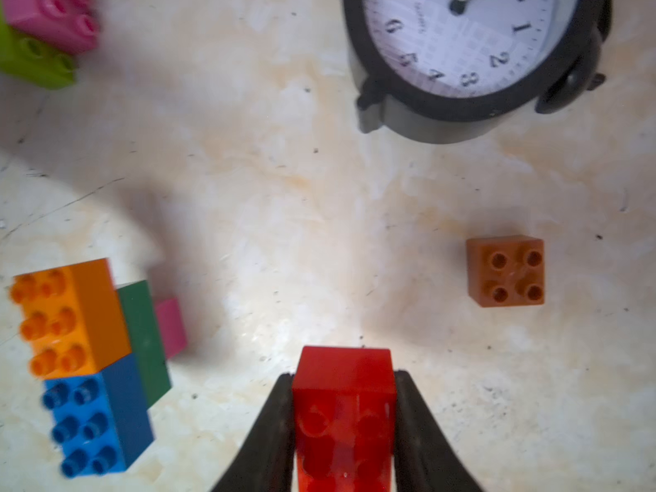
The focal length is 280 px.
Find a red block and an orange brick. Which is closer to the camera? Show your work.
Red block: at (345, 385), depth ≈ 8.2 cm
Orange brick: at (74, 330), depth ≈ 12.9 cm
Compare the depths: 8.2 < 12.9
Answer: red block
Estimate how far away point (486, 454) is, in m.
0.172
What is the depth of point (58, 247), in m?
0.190
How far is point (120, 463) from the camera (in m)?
0.134
